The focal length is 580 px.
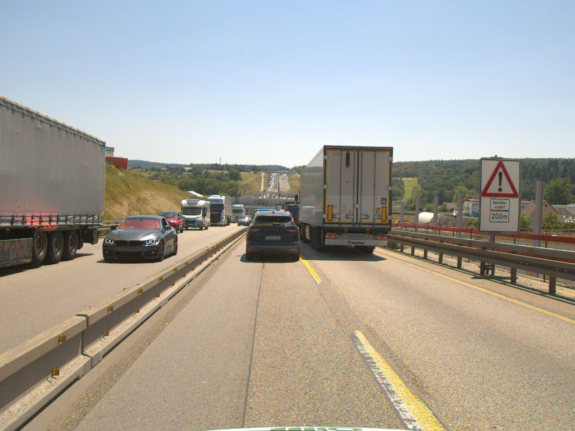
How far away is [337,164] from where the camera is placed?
21264 mm

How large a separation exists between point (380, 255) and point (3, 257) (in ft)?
45.6

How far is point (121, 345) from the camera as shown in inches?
261

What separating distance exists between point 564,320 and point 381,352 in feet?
12.9

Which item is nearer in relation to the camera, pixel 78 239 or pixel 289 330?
pixel 289 330

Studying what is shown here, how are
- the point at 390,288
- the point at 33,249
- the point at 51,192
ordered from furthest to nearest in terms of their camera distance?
the point at 51,192
the point at 33,249
the point at 390,288

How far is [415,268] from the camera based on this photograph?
17.1 m

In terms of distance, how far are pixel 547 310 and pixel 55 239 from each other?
13.1 metres

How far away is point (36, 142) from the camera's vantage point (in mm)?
15025

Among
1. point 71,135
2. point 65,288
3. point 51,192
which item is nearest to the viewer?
point 65,288

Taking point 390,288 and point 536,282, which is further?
point 536,282

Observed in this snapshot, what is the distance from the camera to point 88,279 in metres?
13.1

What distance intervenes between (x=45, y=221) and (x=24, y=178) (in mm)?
1742

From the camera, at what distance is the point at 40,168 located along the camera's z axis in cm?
1528

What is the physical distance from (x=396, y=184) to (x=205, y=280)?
10364mm

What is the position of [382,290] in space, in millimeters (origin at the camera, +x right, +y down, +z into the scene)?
(1949, 1470, 11907)

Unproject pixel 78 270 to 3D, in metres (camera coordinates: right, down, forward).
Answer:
(-5.42, 1.37, 15.06)

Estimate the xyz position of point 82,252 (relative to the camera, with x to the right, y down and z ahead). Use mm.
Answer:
(-6786, 1167, 19193)

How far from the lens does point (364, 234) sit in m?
21.5

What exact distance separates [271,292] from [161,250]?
810 centimetres

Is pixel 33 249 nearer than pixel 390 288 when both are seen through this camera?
No

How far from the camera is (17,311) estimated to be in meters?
8.88

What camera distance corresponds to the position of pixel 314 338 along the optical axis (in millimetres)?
7212
